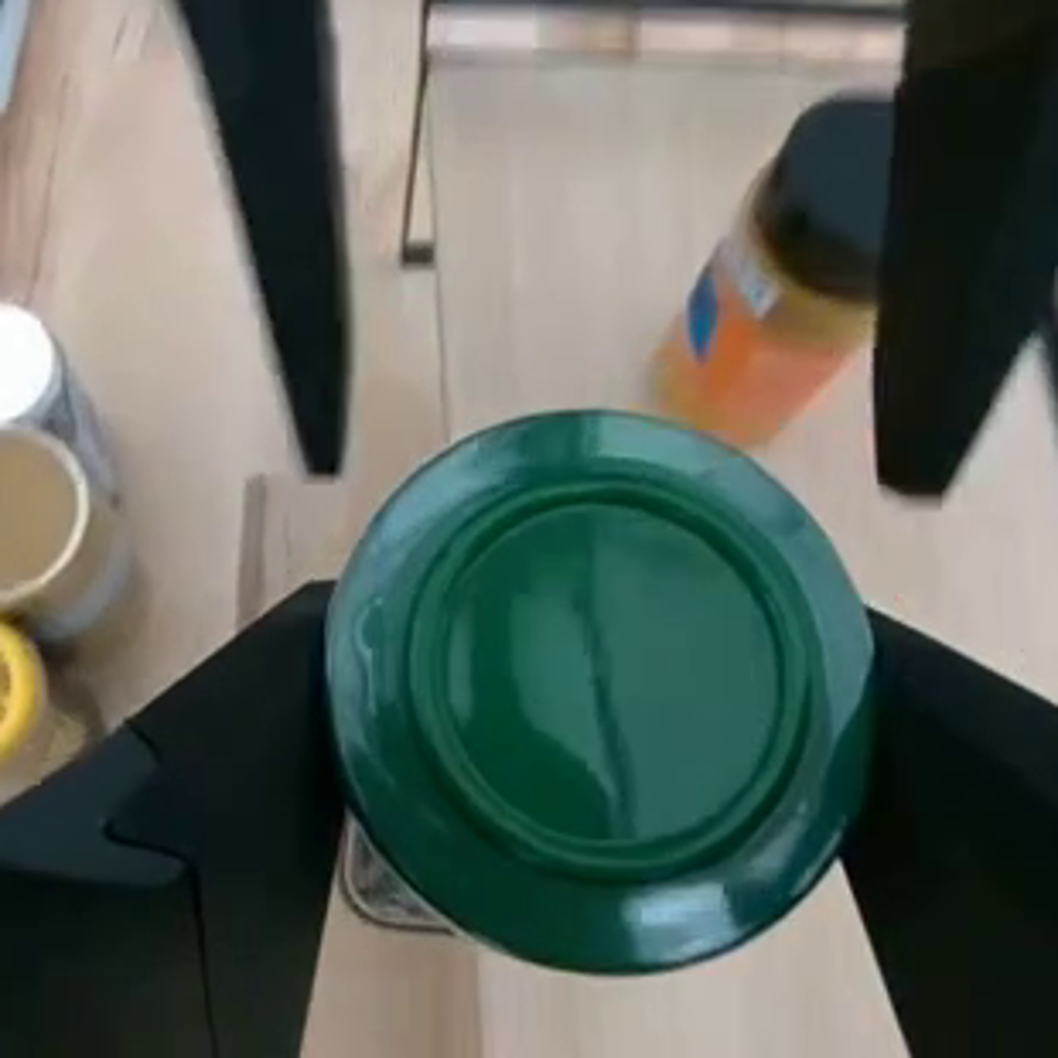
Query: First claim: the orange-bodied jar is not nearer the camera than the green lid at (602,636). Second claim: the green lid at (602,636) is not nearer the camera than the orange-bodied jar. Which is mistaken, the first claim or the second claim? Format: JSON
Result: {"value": "the second claim"}
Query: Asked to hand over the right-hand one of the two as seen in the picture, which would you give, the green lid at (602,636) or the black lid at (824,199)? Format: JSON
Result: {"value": "the black lid"}
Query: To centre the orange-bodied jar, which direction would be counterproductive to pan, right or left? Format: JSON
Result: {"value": "left"}
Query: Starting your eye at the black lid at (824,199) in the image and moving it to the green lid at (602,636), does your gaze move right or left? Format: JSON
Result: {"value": "left"}
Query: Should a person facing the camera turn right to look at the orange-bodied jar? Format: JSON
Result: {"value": "no"}
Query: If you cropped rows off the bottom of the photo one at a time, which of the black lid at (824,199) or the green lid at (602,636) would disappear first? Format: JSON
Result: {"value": "the green lid"}
